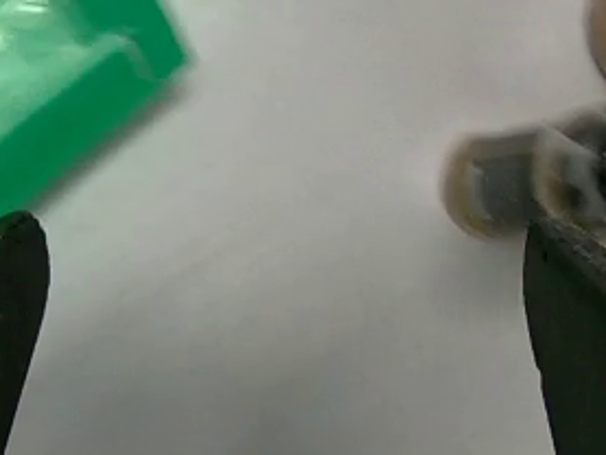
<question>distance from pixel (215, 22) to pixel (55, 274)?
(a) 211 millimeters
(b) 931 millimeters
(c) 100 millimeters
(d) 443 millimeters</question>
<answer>c</answer>
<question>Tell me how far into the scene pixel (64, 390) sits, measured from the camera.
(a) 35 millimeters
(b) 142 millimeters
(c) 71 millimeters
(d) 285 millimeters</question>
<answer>d</answer>
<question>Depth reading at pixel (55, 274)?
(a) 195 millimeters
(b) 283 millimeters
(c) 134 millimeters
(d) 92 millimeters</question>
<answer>b</answer>
